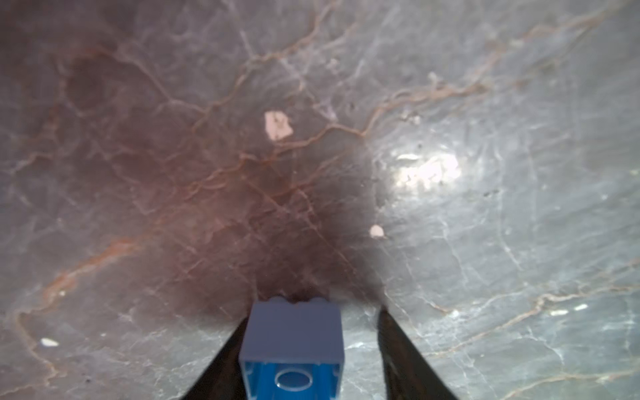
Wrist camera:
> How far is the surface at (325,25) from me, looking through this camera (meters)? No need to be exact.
about 0.05 m
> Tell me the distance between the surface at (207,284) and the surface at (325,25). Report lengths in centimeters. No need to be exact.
about 9 cm
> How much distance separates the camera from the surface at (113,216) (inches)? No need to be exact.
about 3 in
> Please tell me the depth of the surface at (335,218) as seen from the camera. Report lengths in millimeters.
about 72 mm
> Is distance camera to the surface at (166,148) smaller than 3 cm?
no
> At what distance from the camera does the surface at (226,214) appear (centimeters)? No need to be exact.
about 7 cm
